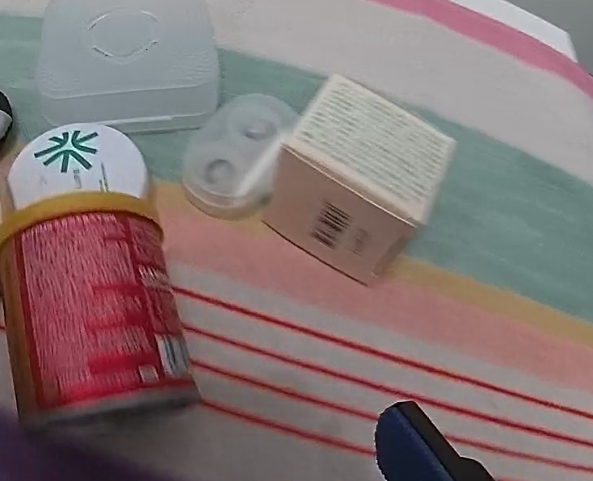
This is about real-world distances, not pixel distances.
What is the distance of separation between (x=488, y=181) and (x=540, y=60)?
0.439 feet

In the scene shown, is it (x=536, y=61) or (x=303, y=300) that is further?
(x=536, y=61)

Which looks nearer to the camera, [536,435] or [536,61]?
[536,435]

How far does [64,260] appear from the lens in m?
0.12

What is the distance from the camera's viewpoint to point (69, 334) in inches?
4.55

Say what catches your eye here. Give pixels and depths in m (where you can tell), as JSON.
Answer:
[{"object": "bench", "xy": [531, 153], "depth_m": 0.252}, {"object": "cream box", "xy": [363, 178], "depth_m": 0.155}, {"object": "clear case", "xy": [128, 57]}, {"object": "red can", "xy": [96, 299], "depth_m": 0.121}]

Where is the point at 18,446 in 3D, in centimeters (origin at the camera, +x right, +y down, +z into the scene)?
(-9.3, 7.3, 14.2)

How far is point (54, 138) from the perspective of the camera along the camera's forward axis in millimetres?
181

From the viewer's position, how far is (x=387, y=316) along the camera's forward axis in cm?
19.3

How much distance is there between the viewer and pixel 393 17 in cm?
27.8

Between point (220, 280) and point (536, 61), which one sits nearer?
point (220, 280)

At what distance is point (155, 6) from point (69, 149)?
86 millimetres

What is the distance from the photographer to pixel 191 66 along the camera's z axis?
7.82 inches

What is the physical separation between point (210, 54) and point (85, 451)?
167 mm

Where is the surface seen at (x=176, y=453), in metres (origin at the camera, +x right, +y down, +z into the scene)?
(-0.038, 0.073, 0.155)

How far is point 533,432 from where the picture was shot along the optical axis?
0.607 feet

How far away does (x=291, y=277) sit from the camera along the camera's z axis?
0.629 ft

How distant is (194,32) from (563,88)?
0.24 m
